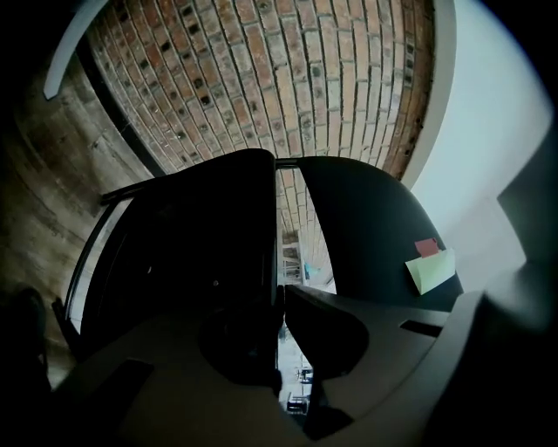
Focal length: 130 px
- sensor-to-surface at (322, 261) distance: 71.3 inches
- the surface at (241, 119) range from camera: 16.3 inches
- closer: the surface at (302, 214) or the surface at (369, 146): the surface at (369, 146)
